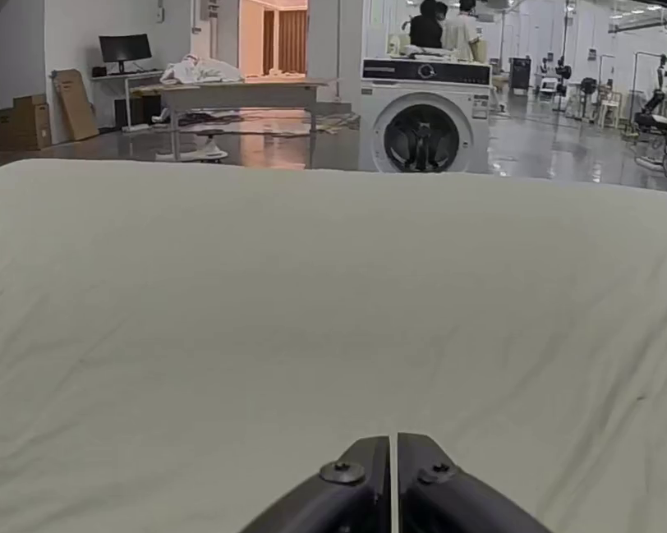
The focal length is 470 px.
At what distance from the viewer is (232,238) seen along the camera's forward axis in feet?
2.24

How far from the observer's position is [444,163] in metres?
2.15

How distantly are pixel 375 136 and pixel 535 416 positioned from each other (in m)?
1.90

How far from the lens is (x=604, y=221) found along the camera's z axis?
0.74 metres

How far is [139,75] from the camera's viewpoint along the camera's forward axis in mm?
5615

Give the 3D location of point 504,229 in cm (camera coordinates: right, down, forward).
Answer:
(27.2, -5.8, 70.7)

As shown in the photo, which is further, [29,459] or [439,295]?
[439,295]

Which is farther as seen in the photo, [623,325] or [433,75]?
[433,75]

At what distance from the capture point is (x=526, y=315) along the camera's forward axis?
46.5cm

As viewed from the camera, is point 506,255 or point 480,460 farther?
point 506,255

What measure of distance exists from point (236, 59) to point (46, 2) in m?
3.19

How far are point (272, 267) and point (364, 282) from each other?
122 millimetres

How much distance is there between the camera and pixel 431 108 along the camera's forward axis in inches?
80.38

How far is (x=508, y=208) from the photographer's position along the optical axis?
2.656 feet

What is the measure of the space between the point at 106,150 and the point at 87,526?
519.6cm

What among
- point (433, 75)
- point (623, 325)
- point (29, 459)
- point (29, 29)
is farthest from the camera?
point (29, 29)

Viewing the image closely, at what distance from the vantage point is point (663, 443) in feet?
0.92

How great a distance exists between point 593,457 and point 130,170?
1.14 m

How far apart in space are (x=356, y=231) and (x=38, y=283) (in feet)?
1.52

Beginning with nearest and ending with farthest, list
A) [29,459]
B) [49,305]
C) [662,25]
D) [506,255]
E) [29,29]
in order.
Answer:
[29,459] < [49,305] < [506,255] < [29,29] < [662,25]

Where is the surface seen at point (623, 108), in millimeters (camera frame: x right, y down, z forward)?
(4681, -2567, 6295)

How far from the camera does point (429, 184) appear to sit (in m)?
0.96

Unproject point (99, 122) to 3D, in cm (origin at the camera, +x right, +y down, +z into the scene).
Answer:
(-322.2, -186.7, 569.9)
